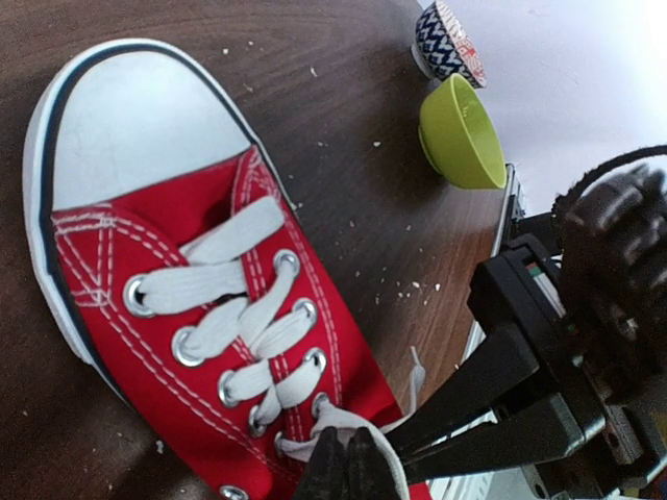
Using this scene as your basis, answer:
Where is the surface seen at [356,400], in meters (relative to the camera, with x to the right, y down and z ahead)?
(0.005, 0.051, 0.120)

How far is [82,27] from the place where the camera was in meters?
0.10

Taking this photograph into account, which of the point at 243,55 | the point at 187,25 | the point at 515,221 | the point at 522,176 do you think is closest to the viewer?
the point at 187,25

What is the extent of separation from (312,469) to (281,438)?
0.03 meters

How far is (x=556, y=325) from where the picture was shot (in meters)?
0.10

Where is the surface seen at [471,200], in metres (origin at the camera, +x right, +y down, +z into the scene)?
(0.143, -0.067, 0.369)

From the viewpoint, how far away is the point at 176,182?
8.2cm

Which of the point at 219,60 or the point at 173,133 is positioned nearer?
the point at 173,133

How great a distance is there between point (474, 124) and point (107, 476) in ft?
1.27

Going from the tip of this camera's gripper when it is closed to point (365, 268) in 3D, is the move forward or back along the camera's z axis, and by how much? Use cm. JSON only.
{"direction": "forward", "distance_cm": 11.0}

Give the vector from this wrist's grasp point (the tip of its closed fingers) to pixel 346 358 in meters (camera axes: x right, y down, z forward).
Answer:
(0.000, -0.019, 0.024)

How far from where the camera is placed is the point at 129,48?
0.234 feet

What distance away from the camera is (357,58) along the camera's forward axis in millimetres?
251

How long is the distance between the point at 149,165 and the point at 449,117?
0.776 feet

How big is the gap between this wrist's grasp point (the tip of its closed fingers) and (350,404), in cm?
2.5

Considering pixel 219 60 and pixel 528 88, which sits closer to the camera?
pixel 219 60

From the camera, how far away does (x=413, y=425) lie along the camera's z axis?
0.329ft

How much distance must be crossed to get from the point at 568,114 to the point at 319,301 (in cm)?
62.5

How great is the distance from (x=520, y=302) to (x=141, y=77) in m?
0.13

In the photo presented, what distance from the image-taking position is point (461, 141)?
0.25 metres

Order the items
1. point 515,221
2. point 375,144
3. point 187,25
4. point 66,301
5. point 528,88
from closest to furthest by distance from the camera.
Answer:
point 66,301
point 187,25
point 375,144
point 515,221
point 528,88

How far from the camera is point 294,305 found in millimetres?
102

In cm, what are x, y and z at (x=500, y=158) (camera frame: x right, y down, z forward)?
(16.1, -10.4, 32.2)

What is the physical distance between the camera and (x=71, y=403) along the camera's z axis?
0.08 metres

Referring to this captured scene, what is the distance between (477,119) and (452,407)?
12.34 inches

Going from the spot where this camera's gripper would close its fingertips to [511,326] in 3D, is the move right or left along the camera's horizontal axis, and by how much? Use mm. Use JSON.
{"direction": "right", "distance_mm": 52}

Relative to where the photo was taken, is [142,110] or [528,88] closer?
[142,110]
